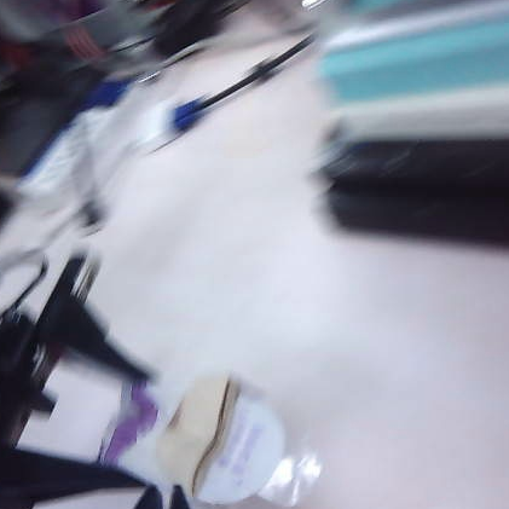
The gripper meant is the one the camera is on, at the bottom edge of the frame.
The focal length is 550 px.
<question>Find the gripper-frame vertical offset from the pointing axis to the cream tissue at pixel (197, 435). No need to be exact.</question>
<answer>Down by 0.08 metres</answer>
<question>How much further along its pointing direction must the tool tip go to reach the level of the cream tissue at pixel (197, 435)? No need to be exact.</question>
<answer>Approx. 0.09 metres</answer>
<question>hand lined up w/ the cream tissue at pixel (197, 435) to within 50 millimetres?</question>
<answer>No</answer>
